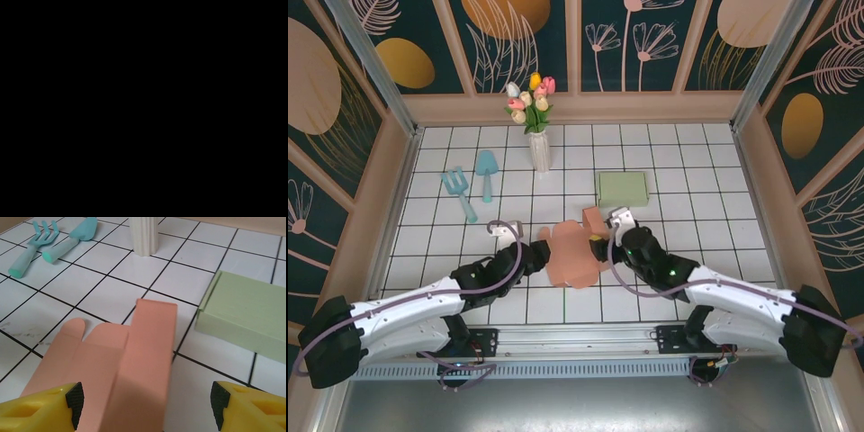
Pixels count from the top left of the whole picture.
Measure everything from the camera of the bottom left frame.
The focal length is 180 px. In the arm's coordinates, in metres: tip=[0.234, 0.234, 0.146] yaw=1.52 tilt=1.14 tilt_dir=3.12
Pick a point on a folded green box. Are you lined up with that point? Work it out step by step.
Folded green box: at (248, 312)
Going straight down, the gripper lands at: (149, 407)
Gap right in the image ≈ 0.134 m
Gap up in the image ≈ 0.132 m
Image right, in the arm's axes = (cos(yaw), sin(yaw)) = (cos(1.52), sin(1.52)) = (0.051, 0.999)
Image up, in the arm's axes = (-sin(yaw), cos(yaw)) = (-0.999, 0.051)
Move = gap right · image right + gap up · image up = 0.134 · (0.051, 0.999) + 0.132 · (-0.999, 0.051) = (-0.125, 0.141) m
Target = tip + move = (0.234, 0.234) + (-0.125, 0.141) = (0.109, 0.375) m
Length of the move = √((-0.125)² + 0.141²) = 0.188 m
Lined up (within 0.02 m)? 0.188 ≥ 0.02, so no
